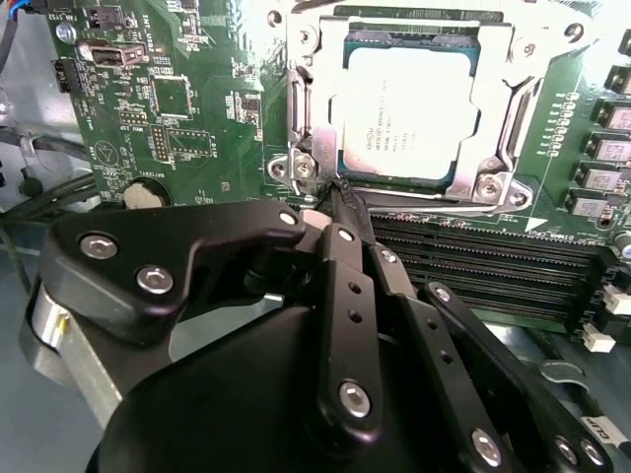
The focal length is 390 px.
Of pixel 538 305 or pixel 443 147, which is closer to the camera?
pixel 443 147

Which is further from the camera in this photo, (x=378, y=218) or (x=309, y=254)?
(x=378, y=218)

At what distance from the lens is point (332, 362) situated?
0.069 meters

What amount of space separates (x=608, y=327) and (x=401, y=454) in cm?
12.5

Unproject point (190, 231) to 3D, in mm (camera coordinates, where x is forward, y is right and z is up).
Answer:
(89, -28, 0)

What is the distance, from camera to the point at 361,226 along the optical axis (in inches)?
5.41

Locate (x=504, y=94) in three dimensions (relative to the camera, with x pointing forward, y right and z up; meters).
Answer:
(0.126, 0.062, 0.045)

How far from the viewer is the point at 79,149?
0.205m

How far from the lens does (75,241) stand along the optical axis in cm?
7.2

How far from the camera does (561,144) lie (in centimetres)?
13.5

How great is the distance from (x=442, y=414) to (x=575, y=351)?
0.138 metres

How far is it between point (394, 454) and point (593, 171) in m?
0.118

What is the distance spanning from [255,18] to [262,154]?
51 millimetres

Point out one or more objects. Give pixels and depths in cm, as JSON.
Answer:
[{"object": "cpu", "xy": [425, 110], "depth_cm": 13.3}, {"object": "green board", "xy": [196, 108], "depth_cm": 16.1}]

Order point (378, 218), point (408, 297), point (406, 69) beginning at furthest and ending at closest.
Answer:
point (378, 218), point (406, 69), point (408, 297)

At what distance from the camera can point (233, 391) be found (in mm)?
64

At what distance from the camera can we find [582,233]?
149 mm

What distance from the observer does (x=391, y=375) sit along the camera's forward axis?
84 mm
